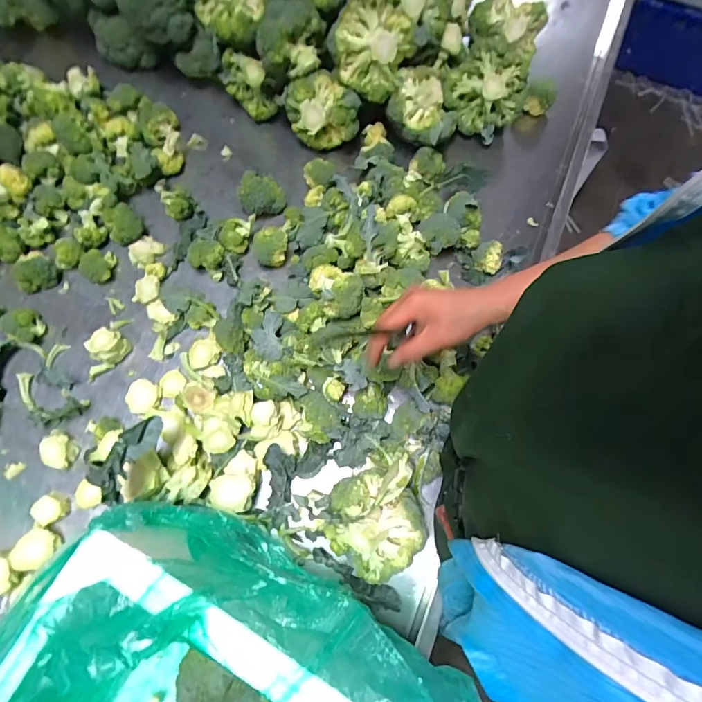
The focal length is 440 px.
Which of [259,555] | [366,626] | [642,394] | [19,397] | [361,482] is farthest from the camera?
[19,397]

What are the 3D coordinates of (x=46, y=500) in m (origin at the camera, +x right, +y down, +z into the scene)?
(-0.419, 0.206, 0.600)

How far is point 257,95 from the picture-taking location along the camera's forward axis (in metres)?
0.75

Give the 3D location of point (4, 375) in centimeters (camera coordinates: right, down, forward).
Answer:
(-51.7, 3.7, 65.2)

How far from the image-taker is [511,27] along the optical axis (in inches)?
30.61

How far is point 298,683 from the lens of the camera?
35.2cm

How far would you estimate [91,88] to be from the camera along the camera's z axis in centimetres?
75.1

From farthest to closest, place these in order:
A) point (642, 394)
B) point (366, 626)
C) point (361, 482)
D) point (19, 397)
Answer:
point (19, 397), point (361, 482), point (366, 626), point (642, 394)

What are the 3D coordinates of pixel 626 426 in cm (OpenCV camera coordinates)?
(13.6, 3.7, 21.5)

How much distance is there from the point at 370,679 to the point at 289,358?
37.3 cm

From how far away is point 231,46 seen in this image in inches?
27.68

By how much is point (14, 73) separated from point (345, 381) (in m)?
0.75

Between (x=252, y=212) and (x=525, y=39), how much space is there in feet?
1.97

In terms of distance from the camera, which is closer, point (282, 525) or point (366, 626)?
point (366, 626)

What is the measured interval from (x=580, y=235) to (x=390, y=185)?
1.28 meters

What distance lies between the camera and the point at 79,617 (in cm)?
36.0

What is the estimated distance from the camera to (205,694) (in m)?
0.44

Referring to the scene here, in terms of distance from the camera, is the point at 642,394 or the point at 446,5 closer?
the point at 642,394

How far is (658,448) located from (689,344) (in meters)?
0.05

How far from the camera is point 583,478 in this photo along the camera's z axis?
0.22 m

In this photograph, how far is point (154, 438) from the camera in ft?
1.76

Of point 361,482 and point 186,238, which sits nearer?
point 361,482

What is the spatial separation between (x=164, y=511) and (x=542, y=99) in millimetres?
888
